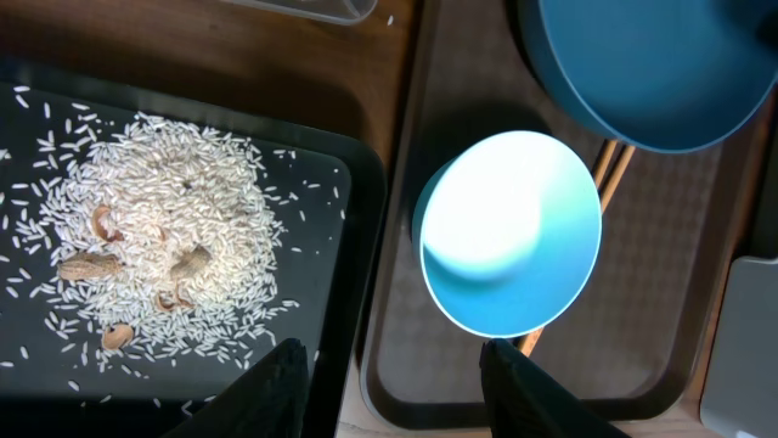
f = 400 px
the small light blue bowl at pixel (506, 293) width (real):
11.5 centimeters
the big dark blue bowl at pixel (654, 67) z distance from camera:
27.8 centimeters
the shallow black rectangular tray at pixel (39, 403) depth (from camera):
20.4 centimeters
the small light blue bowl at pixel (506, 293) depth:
26.2 centimeters
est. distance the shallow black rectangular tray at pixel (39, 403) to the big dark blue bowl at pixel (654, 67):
43.0 centimeters
